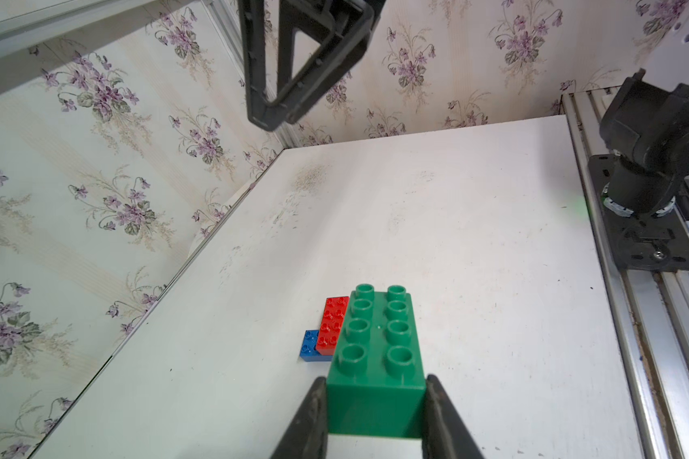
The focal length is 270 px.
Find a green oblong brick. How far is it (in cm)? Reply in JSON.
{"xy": [375, 353], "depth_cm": 9.8}
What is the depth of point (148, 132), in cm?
55.7
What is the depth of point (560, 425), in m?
0.245
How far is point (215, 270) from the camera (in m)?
0.538
